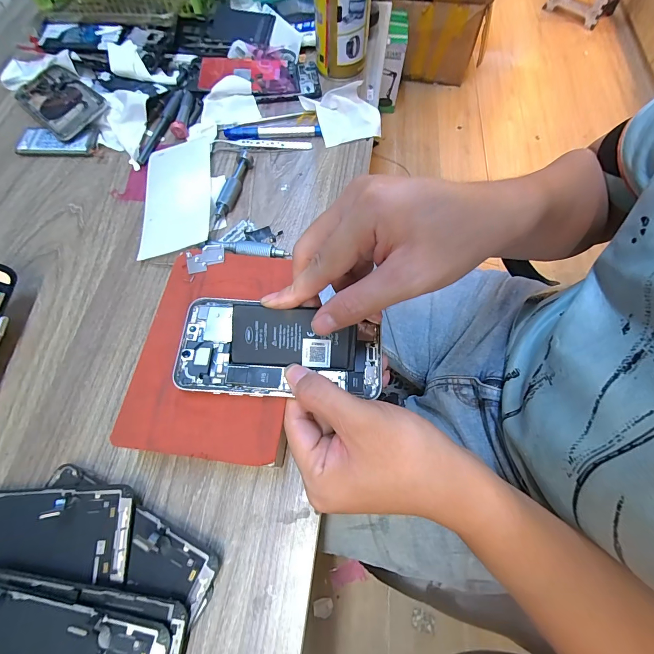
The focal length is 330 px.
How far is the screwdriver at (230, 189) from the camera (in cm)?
34.6
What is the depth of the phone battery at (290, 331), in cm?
23.3
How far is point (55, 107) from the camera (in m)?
0.396
